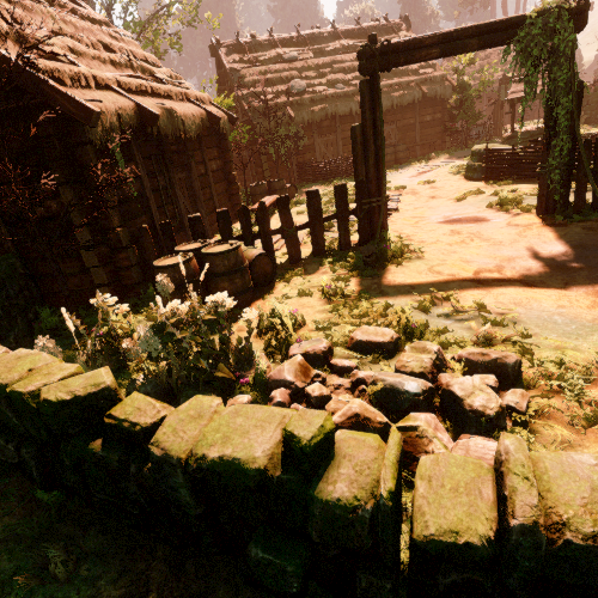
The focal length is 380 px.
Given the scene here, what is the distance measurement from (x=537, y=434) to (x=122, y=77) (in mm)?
9750

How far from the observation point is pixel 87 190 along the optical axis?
21.9 ft

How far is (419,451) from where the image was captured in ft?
9.06

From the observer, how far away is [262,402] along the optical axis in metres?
3.70

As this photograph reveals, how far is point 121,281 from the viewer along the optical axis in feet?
24.0

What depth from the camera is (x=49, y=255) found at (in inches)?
220

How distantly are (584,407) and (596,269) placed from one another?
363cm

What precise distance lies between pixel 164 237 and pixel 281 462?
20.4ft

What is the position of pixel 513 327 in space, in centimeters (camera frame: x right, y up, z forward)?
(249, -34, 462)

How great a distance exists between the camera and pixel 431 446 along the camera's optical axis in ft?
8.90

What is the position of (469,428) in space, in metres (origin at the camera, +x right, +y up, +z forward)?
(1.32, -1.02, 3.05)

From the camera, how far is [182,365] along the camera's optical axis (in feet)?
13.5

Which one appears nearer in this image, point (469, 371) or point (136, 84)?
point (469, 371)

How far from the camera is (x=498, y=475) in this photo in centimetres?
178

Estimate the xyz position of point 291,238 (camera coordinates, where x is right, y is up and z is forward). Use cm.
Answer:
(-19, 123, 791)

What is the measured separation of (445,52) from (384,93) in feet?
54.0

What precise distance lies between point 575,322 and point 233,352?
3.91 meters

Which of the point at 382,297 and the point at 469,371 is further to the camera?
the point at 382,297

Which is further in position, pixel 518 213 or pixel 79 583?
pixel 518 213

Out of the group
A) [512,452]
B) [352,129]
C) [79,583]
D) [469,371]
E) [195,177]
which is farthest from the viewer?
[195,177]

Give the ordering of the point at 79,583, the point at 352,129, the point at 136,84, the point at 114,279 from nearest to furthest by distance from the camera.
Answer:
the point at 79,583, the point at 114,279, the point at 352,129, the point at 136,84

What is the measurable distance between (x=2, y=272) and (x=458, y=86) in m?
23.7

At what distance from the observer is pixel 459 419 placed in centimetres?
314
